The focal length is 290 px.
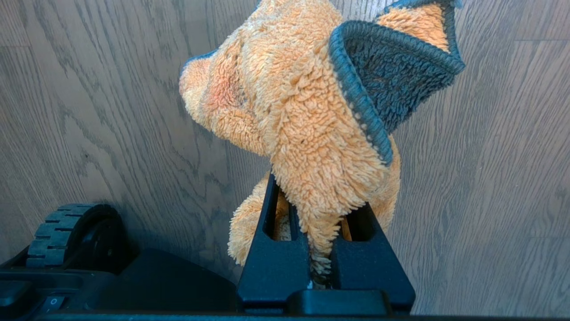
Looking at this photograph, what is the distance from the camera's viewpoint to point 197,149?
43.9cm

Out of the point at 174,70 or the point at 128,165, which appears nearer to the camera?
the point at 174,70

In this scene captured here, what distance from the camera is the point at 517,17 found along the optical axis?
13.70 inches

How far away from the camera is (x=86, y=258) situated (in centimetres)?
40.6

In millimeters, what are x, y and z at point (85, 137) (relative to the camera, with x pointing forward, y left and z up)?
(435, 306, 39)

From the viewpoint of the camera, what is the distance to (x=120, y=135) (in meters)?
0.432

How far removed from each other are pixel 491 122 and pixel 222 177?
0.408 metres

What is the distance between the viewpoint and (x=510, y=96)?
389mm

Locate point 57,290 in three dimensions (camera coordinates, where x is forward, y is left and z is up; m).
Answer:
(0.335, 0.268, -0.149)

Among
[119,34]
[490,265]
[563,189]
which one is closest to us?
[119,34]

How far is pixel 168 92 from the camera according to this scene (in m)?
0.403

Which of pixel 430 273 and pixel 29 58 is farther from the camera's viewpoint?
pixel 430 273

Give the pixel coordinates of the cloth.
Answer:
(307, 116)

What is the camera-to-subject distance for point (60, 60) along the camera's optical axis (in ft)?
1.273

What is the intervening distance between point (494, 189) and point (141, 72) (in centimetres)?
56.4

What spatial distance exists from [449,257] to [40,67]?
0.717m

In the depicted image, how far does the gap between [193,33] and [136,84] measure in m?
0.111

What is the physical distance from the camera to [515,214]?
1.527 ft
